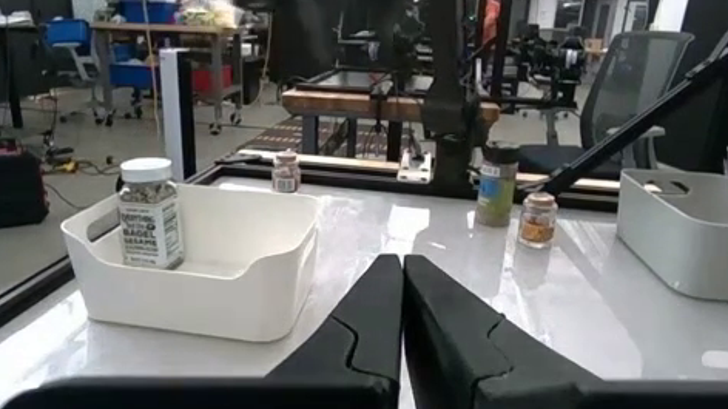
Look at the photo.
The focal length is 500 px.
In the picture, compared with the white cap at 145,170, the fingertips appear lower.
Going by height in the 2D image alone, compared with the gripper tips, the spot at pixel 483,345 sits lower.
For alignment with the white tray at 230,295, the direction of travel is left.
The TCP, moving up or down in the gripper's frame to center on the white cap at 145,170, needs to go 6.4 centimetres down.
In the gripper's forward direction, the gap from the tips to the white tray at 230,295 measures 22.2 centimetres.
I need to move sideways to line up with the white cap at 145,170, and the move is 18.3 centimetres left.
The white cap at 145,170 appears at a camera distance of 39.9 centimetres.
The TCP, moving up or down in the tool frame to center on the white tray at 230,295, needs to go 14.1 centimetres down.
